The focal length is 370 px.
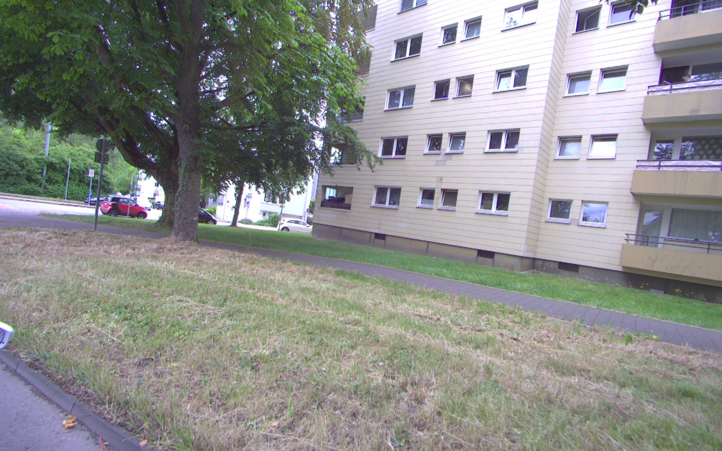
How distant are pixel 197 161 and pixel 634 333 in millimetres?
9989

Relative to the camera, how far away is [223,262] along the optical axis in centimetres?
743

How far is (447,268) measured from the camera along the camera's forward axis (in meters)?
14.2

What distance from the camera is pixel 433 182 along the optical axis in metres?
18.4

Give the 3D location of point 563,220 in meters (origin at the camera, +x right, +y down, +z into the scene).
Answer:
(8.66, -0.65, 15.95)

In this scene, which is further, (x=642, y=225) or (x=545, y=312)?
(x=642, y=225)

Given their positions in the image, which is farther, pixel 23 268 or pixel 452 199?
pixel 452 199

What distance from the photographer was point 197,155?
9.23m

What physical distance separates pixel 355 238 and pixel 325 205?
354 centimetres

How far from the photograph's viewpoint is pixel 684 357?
506cm

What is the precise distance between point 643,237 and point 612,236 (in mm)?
1449

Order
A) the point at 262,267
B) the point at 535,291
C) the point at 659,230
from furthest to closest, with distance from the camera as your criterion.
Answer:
the point at 659,230, the point at 535,291, the point at 262,267

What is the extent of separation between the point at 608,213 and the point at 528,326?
11750 mm

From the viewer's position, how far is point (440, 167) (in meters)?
18.2

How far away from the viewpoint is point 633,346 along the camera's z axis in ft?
17.5

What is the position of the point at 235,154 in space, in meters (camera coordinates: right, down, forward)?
(-6.60, -4.09, 19.36)

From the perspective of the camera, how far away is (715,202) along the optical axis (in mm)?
12682

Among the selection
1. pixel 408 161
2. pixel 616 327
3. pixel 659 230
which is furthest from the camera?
pixel 408 161

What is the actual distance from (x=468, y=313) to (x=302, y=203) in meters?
45.0

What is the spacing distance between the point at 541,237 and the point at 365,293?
12525 mm

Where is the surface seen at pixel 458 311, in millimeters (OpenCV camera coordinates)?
(1602, 1223, 6234)

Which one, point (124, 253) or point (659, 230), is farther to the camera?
point (659, 230)

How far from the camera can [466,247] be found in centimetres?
1706
